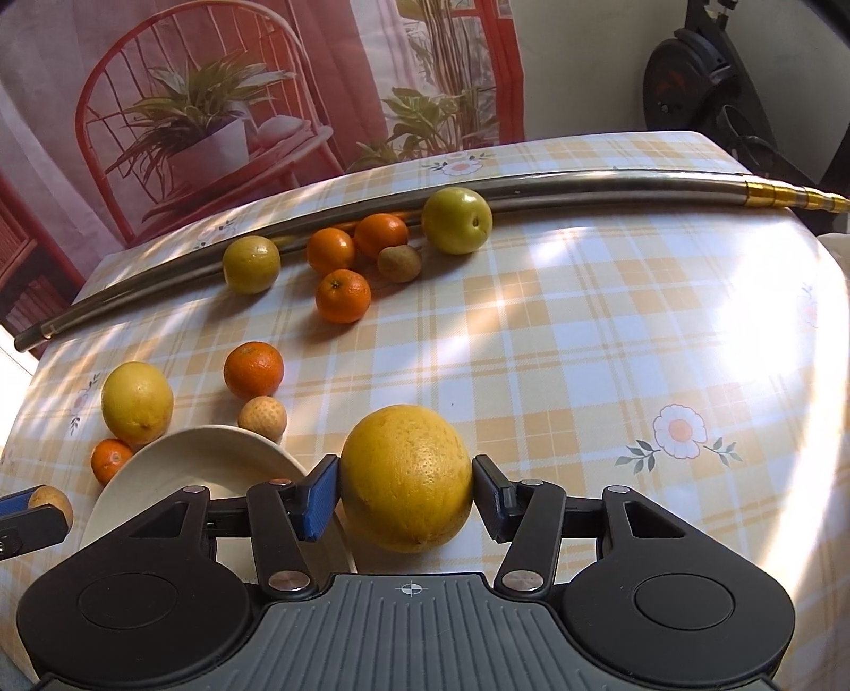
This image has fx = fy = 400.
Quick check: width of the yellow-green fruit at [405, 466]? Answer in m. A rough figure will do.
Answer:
0.04 m
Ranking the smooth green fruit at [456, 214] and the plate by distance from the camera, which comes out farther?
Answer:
The smooth green fruit
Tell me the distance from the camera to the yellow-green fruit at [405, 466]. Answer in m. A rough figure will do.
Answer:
0.12 m
